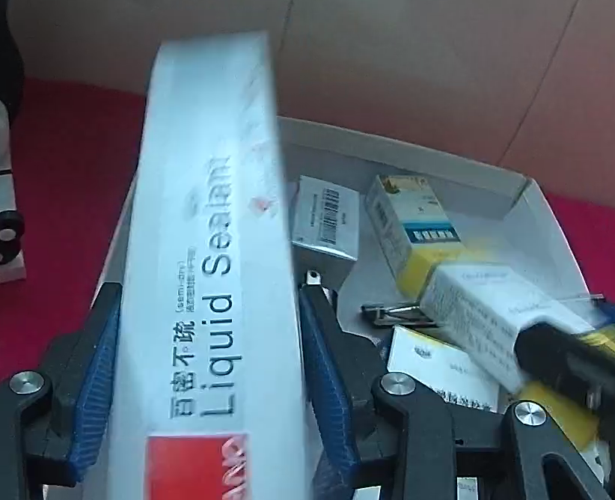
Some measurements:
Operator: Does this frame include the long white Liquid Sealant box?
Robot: yes
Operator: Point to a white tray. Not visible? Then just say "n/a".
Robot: (x=537, y=215)
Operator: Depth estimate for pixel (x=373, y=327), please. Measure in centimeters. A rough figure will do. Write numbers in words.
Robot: twenty-two centimetres
